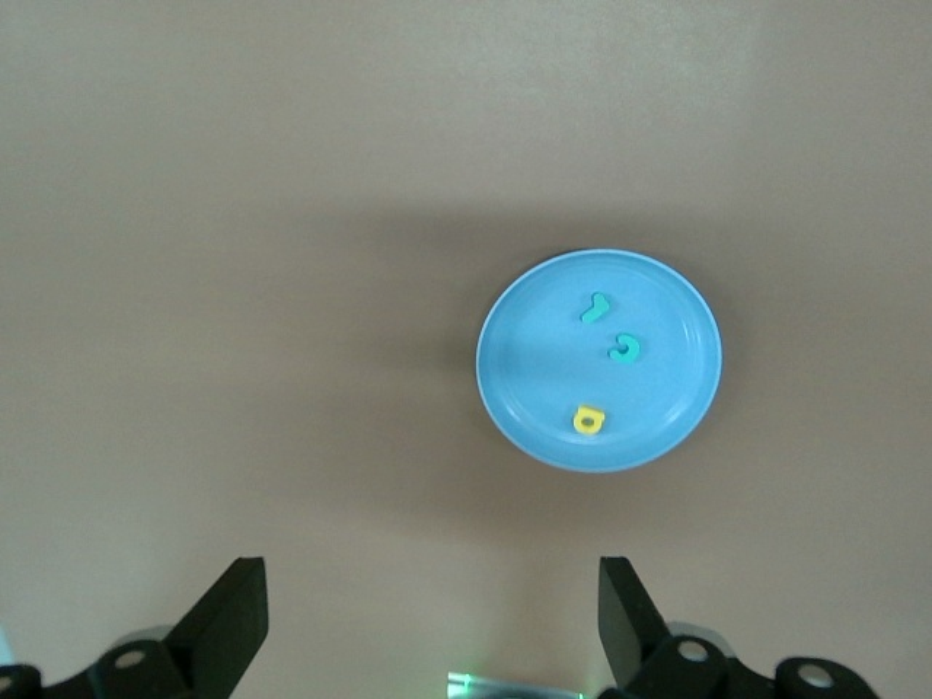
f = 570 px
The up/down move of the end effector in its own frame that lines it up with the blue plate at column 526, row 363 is 2.8 cm up.
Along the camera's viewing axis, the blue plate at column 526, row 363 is 48.3 cm out.
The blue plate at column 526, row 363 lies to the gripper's right.
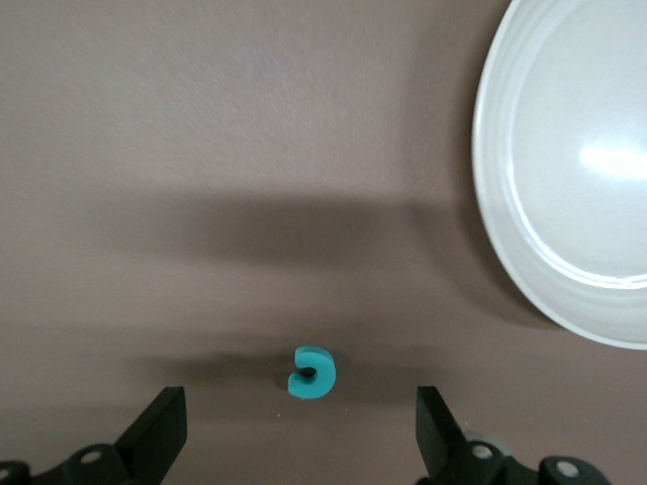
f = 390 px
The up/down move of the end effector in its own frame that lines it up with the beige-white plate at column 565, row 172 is 9.6 cm up.
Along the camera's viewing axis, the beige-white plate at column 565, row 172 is 19.0 cm out.
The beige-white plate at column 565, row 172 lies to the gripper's right.
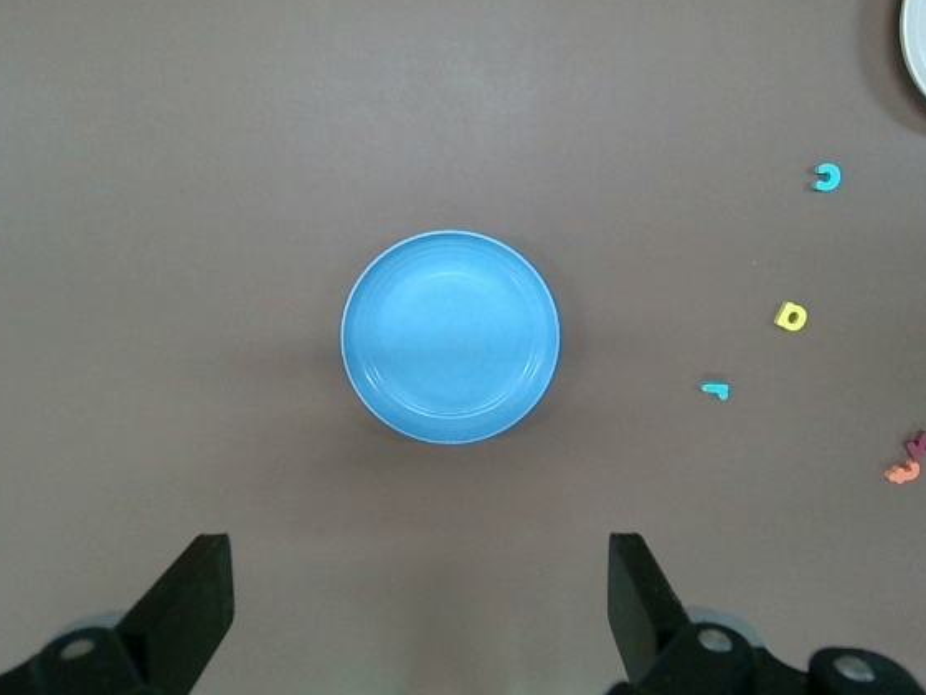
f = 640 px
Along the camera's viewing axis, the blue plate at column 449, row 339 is 59.8 cm out.
